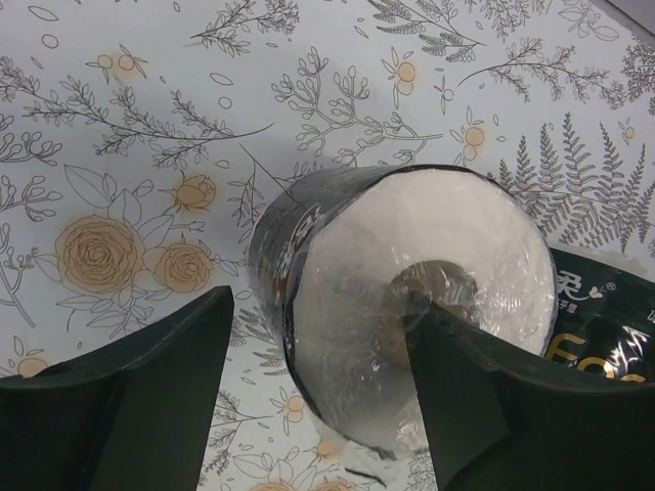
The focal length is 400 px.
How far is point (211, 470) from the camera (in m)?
0.23
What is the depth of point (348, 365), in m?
0.12
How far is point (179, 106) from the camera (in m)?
0.20
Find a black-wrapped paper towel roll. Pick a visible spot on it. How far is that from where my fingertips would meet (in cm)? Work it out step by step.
Where the fingertips would meet: pixel (315, 297), depth ≈ 14.9 cm
Black-wrapped paper towel roll: pixel (353, 239), depth ≈ 12.0 cm
Ahead = object depth - fingertip depth = 12.0 - 14.9 = -2.9 cm
Right of the fingertips ≈ 1.1 cm
Down from the fingertips ≈ -2.1 cm
Distance = √(ahead² + right² + down²) = √((-2.9)² + 1.1² + (-2.1)²) = 3.7 cm
